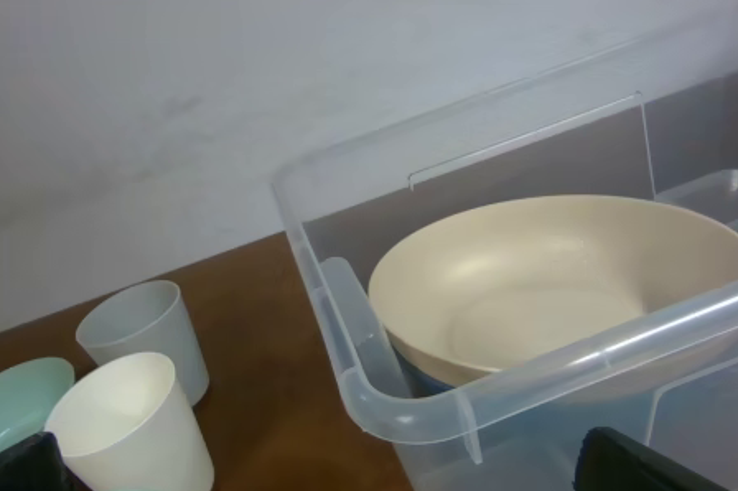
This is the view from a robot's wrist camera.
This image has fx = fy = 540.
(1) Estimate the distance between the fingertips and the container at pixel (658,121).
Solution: 17.3 inches
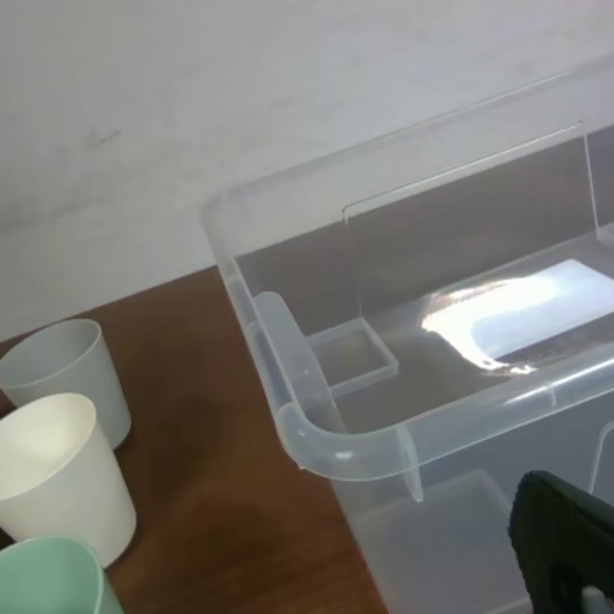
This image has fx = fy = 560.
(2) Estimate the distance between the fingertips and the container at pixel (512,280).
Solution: 15.5 inches
